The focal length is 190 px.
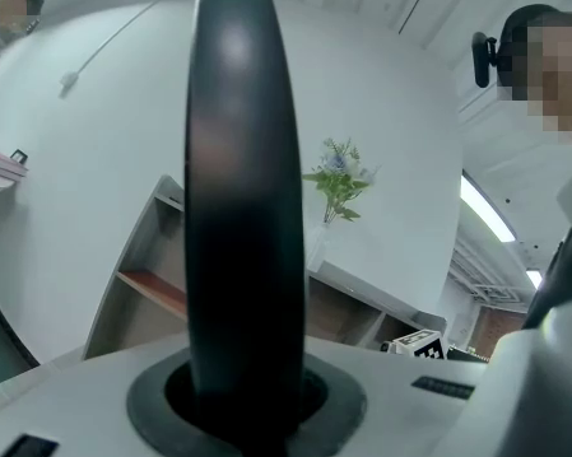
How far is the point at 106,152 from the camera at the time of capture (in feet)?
1.597

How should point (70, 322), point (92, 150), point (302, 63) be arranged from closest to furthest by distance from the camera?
point (70, 322), point (92, 150), point (302, 63)

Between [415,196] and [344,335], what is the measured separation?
535 mm

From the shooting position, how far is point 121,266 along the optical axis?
1.131ft

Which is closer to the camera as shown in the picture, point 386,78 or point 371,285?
point 371,285

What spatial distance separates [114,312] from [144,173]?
1.465ft

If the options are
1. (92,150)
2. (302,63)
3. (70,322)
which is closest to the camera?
(70,322)

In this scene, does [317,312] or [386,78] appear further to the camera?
[386,78]

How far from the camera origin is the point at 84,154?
1.523 ft

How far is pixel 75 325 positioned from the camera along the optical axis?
1.239ft

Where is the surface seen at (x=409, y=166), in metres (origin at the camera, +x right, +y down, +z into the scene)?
(0.475, -0.231, 0.685)

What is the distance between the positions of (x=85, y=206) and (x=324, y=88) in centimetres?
100.3

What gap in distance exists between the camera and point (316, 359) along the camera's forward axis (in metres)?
0.072

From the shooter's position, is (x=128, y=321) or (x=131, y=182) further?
(x=131, y=182)

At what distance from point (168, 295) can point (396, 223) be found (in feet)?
2.356

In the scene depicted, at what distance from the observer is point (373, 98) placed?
715 millimetres

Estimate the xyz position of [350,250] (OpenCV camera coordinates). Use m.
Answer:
(0.196, 0.064, 0.581)

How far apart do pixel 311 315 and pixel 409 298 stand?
352mm

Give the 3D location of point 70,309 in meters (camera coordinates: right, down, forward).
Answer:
(-0.739, 0.299, 0.381)

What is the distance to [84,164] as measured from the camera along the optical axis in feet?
1.511

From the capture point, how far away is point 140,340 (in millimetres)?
426

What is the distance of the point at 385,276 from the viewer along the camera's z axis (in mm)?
593

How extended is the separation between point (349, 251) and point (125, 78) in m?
1.160
